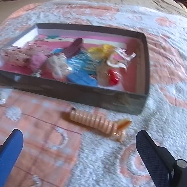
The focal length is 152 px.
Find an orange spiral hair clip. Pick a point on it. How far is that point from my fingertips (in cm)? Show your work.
Where the fingertips would meet: pixel (80, 132), depth ≈ 12.9 cm
Orange spiral hair clip: pixel (98, 122), depth ≈ 18.5 cm
Forward = object depth − fingertip depth = 18.5 − 12.9 = 5.6 cm
Right of the fingertips ≈ 2.3 cm
Down from the fingertips ≈ 0.3 cm
Distance = √(forward² + right² + down²) = √(5.6² + 2.3² + 0.3²) = 6.1 cm
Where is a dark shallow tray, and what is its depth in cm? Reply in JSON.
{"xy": [80, 97], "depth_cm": 21.3}
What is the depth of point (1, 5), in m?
1.130
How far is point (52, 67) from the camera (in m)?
0.254
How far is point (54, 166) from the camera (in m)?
0.162
